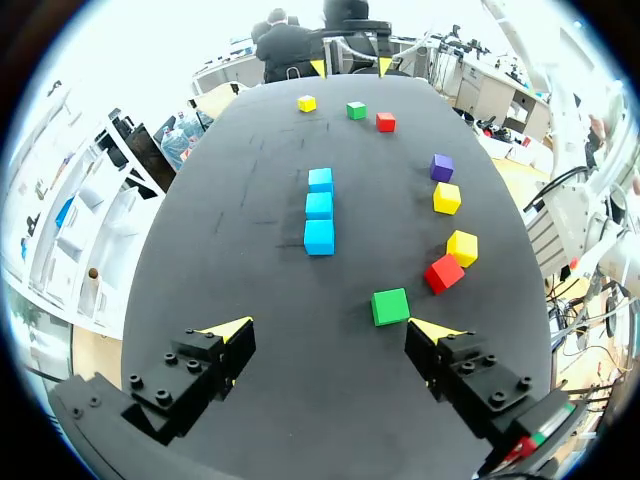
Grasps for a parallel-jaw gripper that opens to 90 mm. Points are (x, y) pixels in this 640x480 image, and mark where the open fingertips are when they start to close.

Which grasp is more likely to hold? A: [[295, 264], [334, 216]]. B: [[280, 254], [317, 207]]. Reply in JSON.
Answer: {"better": "A", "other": "slips"}

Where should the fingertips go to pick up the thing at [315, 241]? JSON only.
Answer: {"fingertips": [[299, 242], [343, 241]]}

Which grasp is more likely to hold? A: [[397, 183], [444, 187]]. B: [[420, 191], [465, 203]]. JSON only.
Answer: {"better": "B", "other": "slips"}

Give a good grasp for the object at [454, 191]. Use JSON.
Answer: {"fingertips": [[426, 198], [460, 206]]}

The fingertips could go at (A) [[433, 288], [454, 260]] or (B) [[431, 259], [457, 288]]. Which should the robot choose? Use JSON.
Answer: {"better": "B", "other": "blocked"}

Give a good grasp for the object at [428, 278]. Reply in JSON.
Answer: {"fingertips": [[424, 257], [452, 300]]}

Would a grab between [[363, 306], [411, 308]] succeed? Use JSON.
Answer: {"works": true}

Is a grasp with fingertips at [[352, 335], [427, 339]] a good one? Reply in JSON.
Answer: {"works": false, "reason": "slips"}

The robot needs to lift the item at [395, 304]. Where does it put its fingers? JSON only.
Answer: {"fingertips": [[362, 314], [411, 305]]}

